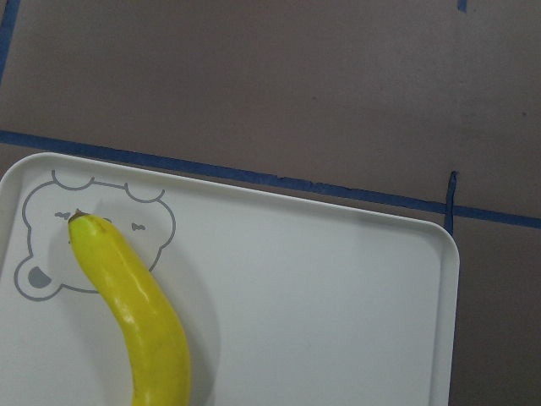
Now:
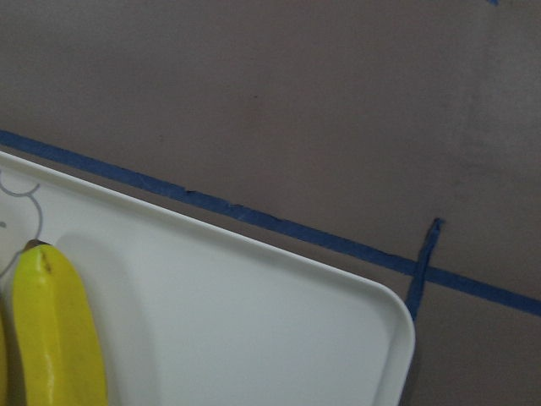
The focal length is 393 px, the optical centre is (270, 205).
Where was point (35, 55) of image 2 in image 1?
[131, 83]
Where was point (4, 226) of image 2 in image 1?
[143, 228]
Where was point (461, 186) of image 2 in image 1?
[465, 146]
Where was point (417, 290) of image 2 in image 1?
[449, 223]
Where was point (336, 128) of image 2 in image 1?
[376, 116]
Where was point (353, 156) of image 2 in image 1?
[391, 134]
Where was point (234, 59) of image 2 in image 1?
[292, 70]
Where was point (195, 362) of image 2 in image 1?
[314, 301]
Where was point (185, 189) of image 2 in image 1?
[278, 177]
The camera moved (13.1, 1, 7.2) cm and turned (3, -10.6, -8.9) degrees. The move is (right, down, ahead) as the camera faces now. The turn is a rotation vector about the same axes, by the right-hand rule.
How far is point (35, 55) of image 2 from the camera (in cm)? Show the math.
In image 1: (131, 83)
Lens distortion: small
With the camera's turn undone = (131, 83) rotated by (-3, 10.6, 8.9) degrees = (227, 96)
Parallax in x = 227 − 35 = 192 px
Pixels from centre = 227 − 270 = -43 px
Depth = (focal length × move right − pixels from centre × move ahead) / parallax = (393 × 13.1 − (-43) × 7.2) / 192 = (5148.3 − (-309.6)) / 192 = 5457.9 / 192 = 28.4 cm
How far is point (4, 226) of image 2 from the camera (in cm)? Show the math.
In image 1: (143, 228)
Lens distortion: small
With the camera's turn undone = (143, 228) rotated by (-3, 10.6, 8.9) degrees = (216, 234)
Parallax in x = 216 − 4 = 212 px
Pixels from centre = 216 − 270 = -54 px
Depth = (focal length × move right − pixels from centre × move ahead) / parallax = (393 × 13.1 − (-54) × 7.2) / 212 = (5148.3 − (-388.8)) / 212 = 5537.1 / 212 = 26.1 cm
